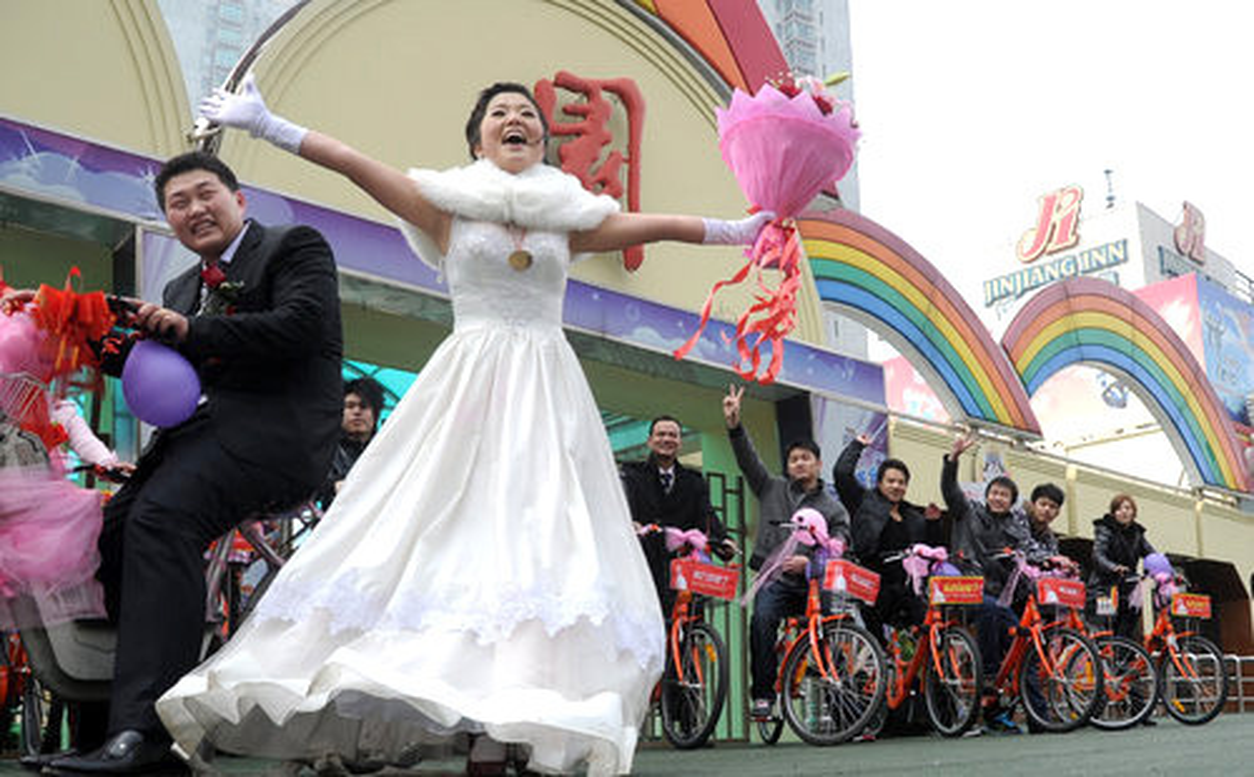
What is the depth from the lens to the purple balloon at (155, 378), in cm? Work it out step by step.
Edges: (159, 342), (159, 429)
Real span across the view ≈ 22.4 cm
Span in the image = 429 − 342 = 87 px
Focal length ≈ 1310 px
Depth = focal length × real span ÷ span in the image = 1310 × 22.4 ÷ 87 = 337.3 cm
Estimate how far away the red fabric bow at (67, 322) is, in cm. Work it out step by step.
Edges: (65, 279), (99, 365)
Real span across the view ≈ 24.8 cm
Span in the image = √((99 − 65)² + (365 − 279)²) = 92 px
Depth = focal length × real span ÷ span in the image = 1310 × 24.8 ÷ 92 = 353.1 cm
